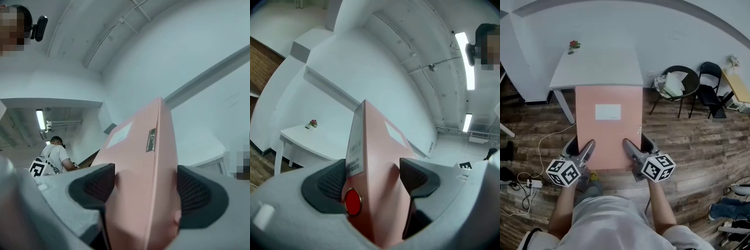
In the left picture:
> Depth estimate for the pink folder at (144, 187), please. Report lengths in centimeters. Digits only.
6.2
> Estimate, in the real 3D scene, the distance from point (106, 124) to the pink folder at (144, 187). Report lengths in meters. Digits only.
1.781
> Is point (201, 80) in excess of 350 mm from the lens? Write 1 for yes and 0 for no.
1
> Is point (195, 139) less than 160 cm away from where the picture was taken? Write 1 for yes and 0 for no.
1
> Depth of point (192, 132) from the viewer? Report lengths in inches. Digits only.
36.8
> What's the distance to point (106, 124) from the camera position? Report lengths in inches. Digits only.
70.7
